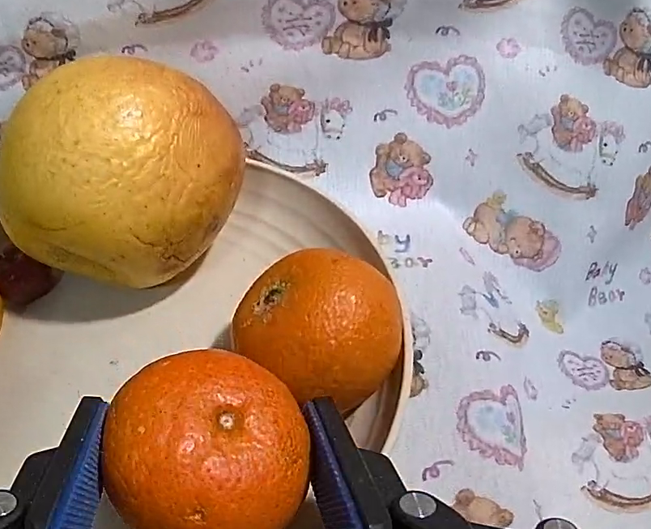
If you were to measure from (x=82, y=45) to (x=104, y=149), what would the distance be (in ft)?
0.271

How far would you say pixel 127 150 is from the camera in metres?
0.133

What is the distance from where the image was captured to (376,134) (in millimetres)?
222

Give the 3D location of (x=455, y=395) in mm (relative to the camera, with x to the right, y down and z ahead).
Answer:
(46, 44, 163)

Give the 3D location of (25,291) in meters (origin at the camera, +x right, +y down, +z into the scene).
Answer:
(-0.119, 0.010, 0.173)

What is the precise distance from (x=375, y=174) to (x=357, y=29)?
0.069 meters

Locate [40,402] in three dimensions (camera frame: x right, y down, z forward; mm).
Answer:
(-97, 49, 148)

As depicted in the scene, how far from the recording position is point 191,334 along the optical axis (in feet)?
0.564

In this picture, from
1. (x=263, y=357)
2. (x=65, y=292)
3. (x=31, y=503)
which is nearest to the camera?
(x=31, y=503)

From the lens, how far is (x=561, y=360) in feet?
0.675

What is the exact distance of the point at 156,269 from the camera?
15.7 cm

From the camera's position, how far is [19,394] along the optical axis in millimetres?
149

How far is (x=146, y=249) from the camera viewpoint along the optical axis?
0.146 m

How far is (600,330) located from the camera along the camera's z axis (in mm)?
226

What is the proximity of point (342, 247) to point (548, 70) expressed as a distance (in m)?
0.126

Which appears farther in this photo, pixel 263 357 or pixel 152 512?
pixel 263 357

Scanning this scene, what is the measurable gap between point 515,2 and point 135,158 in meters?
0.169

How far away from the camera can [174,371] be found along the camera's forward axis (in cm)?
10.3

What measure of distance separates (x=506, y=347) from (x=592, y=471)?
0.060 meters

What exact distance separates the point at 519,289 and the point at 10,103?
256 mm

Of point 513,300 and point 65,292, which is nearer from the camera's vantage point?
point 65,292

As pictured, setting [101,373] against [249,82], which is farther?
[249,82]

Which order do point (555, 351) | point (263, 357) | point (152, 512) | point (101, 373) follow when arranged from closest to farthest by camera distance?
point (152, 512), point (263, 357), point (101, 373), point (555, 351)
